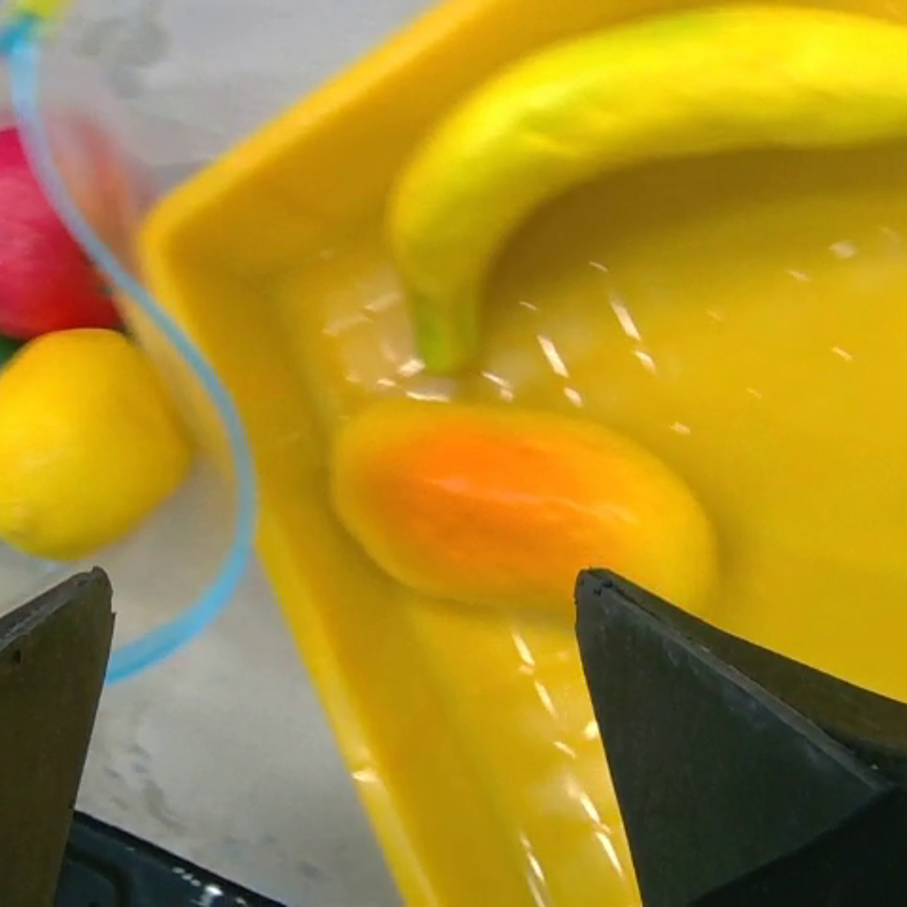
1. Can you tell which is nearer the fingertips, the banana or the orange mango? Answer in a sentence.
That's the orange mango.
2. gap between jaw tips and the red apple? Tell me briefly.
17.9 cm away.
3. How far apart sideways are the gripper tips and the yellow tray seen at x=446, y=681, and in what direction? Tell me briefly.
Should be 3.5 cm to the right.
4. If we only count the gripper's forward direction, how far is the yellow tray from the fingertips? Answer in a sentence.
I'd say 6.0 cm.
